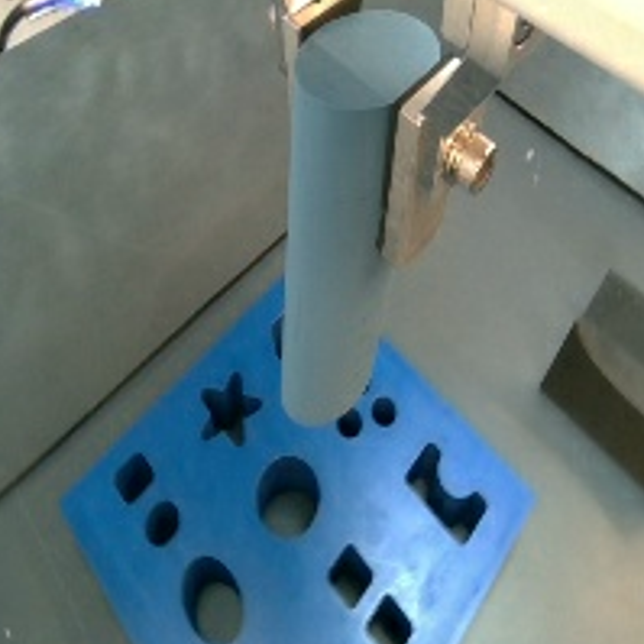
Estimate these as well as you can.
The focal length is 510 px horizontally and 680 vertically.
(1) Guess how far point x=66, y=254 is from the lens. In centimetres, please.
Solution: 42.5 centimetres
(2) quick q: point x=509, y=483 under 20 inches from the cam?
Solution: Yes
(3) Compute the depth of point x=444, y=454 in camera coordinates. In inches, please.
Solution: 14.0 inches
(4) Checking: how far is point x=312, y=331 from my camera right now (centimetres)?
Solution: 16.0 centimetres
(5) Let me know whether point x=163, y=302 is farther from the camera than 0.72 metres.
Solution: No
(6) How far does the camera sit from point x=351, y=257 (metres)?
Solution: 0.140 metres
